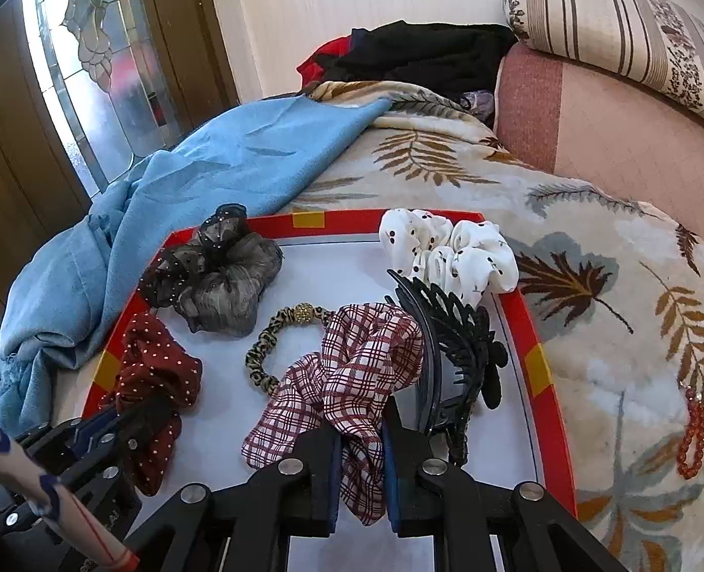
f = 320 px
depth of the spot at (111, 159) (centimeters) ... 65.5
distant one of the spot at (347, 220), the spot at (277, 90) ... spot at (277, 90)
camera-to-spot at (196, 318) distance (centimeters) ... 17.6
